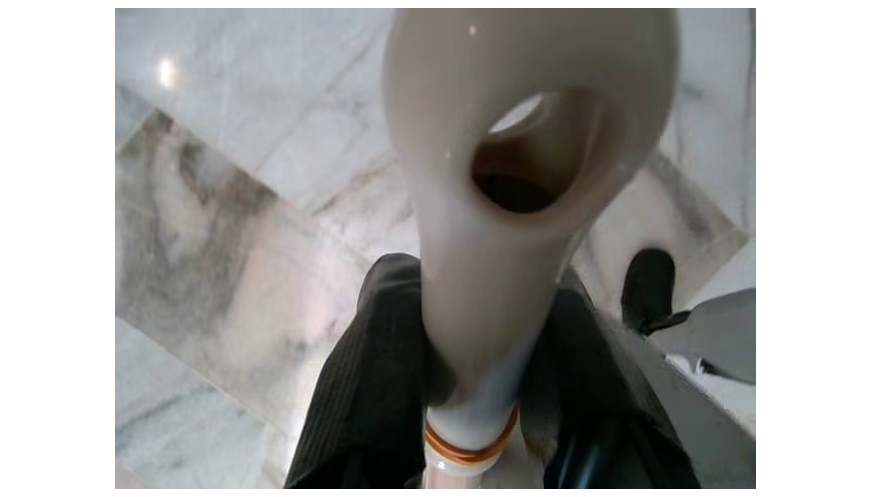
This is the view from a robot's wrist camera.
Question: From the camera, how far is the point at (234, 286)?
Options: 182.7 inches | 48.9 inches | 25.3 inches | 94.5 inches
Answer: 25.3 inches

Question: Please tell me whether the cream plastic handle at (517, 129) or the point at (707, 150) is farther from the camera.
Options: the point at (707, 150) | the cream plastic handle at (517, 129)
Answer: the point at (707, 150)

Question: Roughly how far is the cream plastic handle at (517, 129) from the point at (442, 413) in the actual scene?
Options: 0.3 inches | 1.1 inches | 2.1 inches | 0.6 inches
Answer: 2.1 inches

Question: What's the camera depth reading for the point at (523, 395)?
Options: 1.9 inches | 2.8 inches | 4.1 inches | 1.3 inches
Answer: 2.8 inches

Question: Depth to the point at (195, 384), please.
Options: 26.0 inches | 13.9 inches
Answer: 26.0 inches

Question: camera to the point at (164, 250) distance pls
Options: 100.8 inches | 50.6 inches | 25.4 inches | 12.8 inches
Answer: 25.4 inches

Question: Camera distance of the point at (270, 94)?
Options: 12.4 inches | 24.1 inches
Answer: 24.1 inches

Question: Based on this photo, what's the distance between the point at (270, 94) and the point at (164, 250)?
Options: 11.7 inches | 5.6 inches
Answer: 11.7 inches

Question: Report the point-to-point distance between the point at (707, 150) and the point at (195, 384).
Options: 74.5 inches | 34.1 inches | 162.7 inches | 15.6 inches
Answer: 34.1 inches

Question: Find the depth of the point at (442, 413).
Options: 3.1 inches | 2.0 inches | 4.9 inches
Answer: 3.1 inches

